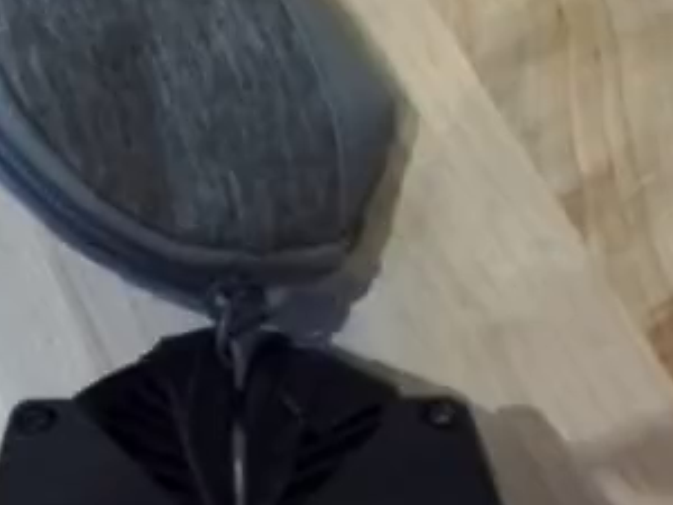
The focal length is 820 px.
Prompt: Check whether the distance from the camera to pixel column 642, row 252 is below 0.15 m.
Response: no

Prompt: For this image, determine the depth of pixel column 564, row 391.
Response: Relative to the camera, pixel column 564, row 391 sits at a depth of 0.192 m.

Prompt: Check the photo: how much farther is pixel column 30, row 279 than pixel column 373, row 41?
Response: How much farther pixel column 30, row 279 is than pixel column 373, row 41 from the camera: 0.037 m.

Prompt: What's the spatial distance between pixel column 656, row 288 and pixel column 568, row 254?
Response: A string stretched from pixel column 656, row 288 to pixel column 568, row 254 would measure 0.019 m.

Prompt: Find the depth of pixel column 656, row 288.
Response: The depth of pixel column 656, row 288 is 0.187 m.

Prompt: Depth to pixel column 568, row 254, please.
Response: In camera coordinates, pixel column 568, row 254 has a depth of 0.194 m.

